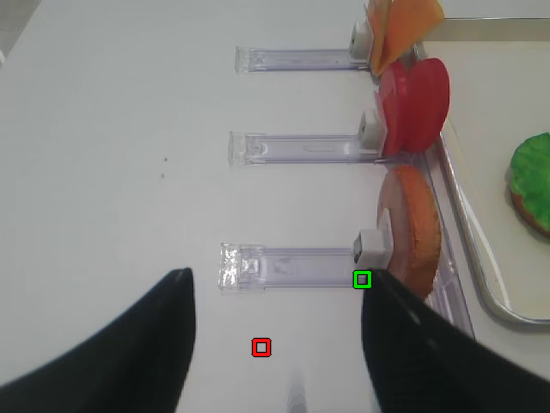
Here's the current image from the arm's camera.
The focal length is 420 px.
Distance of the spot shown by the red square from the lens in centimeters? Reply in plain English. The depth of the spot shown by the red square is 30.7 centimetres.
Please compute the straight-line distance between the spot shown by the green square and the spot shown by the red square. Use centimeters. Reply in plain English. The actual distance between the spot shown by the green square and the spot shown by the red square is close to 9.4 centimetres.
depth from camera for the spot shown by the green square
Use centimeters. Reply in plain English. The distance between the lens and the spot shown by the green square is 33.5 centimetres.
